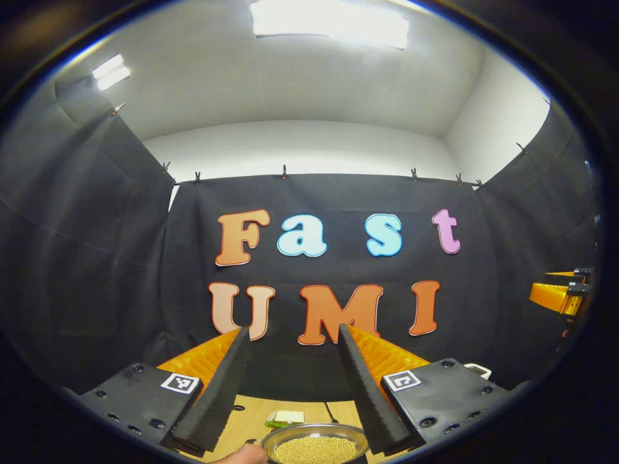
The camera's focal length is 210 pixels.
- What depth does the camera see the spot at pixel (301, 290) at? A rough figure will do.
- 83 cm
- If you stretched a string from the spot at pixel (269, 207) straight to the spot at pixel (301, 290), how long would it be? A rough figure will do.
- 48 cm
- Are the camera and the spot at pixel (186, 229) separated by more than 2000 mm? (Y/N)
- N
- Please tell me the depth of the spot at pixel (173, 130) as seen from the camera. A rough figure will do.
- 198 cm
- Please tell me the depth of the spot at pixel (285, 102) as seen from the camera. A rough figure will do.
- 186 cm
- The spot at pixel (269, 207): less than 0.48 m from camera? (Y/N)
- N
